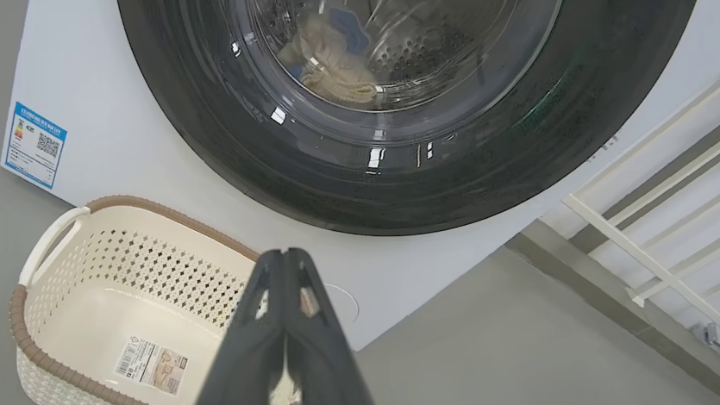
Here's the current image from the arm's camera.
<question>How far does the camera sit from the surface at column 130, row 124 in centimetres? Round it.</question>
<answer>44 centimetres</answer>
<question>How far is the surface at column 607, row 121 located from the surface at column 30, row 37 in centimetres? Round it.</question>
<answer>57 centimetres</answer>
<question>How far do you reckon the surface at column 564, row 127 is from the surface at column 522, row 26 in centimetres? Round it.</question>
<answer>10 centimetres</answer>
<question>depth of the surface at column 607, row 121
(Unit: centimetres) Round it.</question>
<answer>39 centimetres</answer>
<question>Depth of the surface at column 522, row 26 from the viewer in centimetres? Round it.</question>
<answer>40 centimetres</answer>
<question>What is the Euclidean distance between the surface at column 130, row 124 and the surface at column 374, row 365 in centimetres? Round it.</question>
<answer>54 centimetres</answer>
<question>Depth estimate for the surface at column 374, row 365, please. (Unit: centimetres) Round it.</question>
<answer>73 centimetres</answer>
